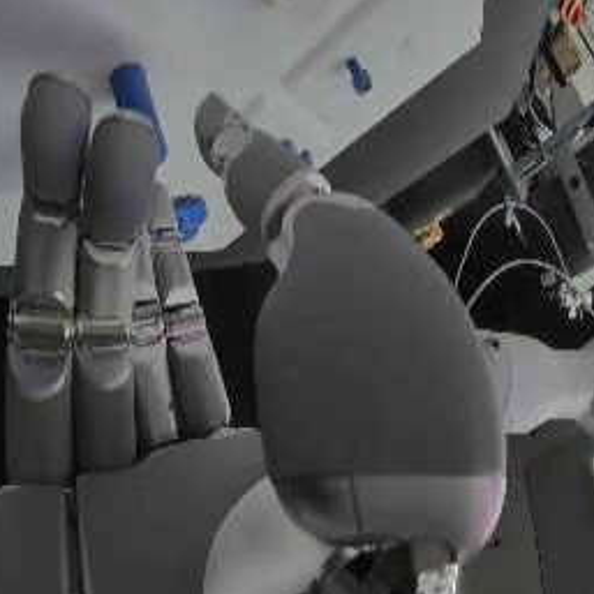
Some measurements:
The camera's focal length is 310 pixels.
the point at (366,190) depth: 56 centimetres
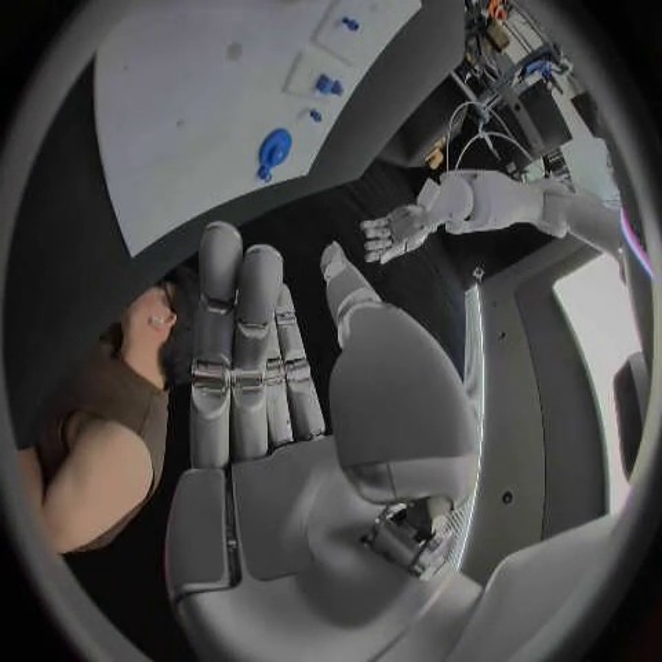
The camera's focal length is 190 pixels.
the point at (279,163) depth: 26 centimetres
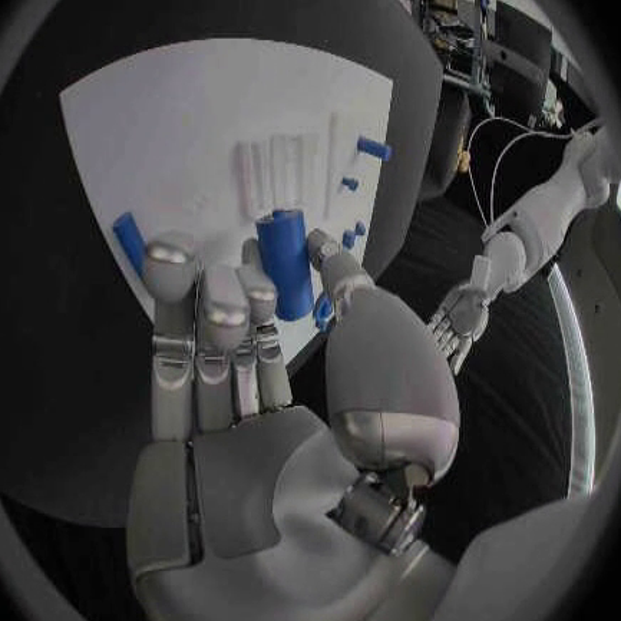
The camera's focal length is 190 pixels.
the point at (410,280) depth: 131 centimetres
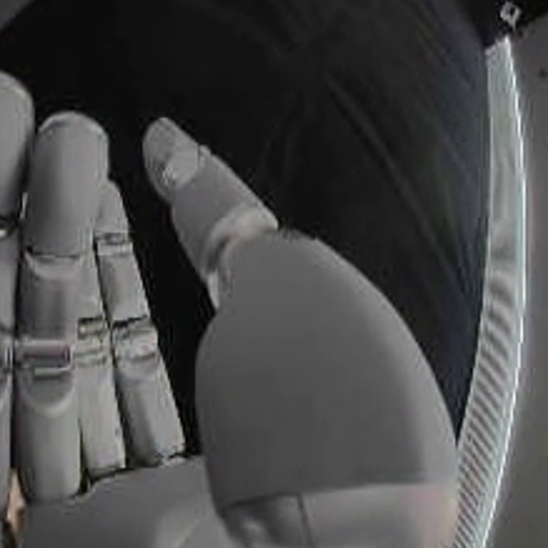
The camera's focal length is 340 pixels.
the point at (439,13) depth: 204 centimetres
